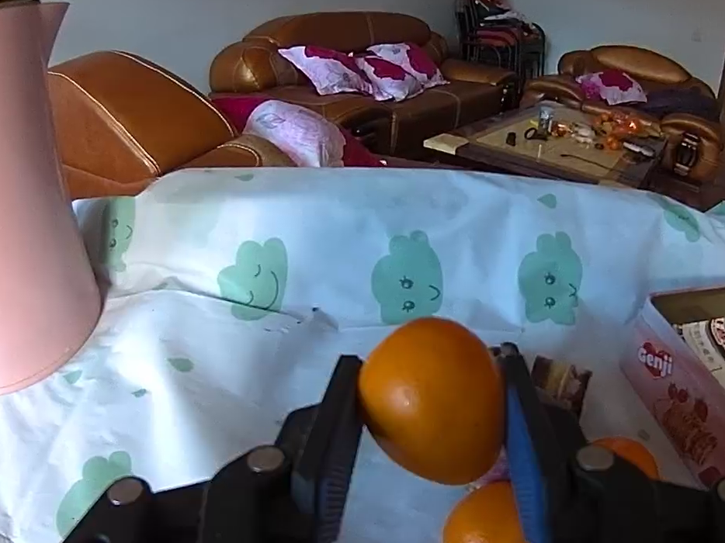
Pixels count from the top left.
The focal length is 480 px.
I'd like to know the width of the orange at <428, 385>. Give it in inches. 1.3 in.
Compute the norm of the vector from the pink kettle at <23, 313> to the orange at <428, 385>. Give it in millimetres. 242 mm.
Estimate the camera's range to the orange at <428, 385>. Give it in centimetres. 9.9 cm.
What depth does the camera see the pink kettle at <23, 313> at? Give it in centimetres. 19.0 cm.
